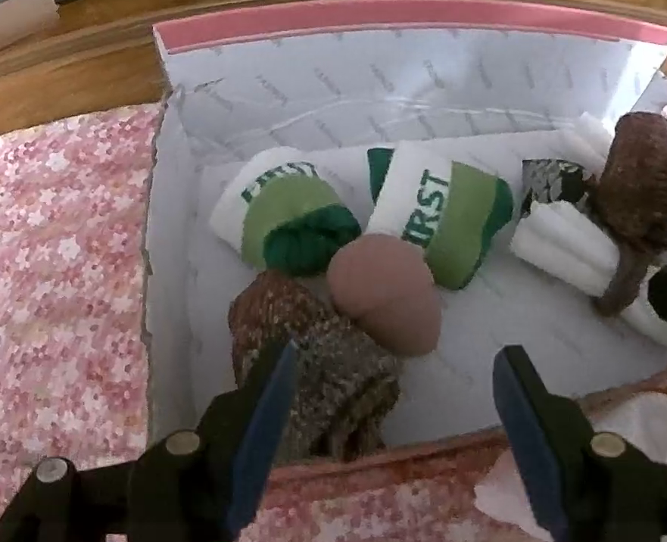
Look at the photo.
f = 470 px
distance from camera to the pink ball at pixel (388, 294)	0.164 m
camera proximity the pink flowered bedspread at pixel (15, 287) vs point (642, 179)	point (642, 179)
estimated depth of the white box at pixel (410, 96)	0.223 m
